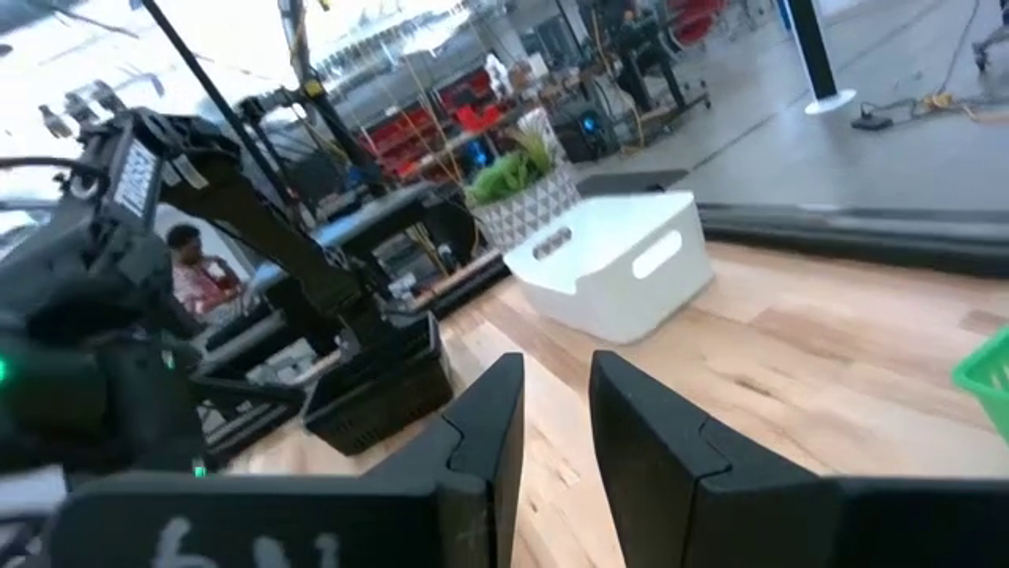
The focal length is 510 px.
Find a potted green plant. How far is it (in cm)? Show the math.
Location: (521, 191)
Endpoints: (476, 216), (561, 156)
Span in pixels = sqrt((561 - 476)^2 + (216 - 156)^2) = 104 px
True span ≈ 14.6 cm
Depth = focal length * true span / span in pixels = 510 * 14.6 / 104 = 71.6 cm
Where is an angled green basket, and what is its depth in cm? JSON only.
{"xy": [982, 369], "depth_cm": 21.4}
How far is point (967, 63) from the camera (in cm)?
269.5
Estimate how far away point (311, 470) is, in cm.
58.9
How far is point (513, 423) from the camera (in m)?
0.075
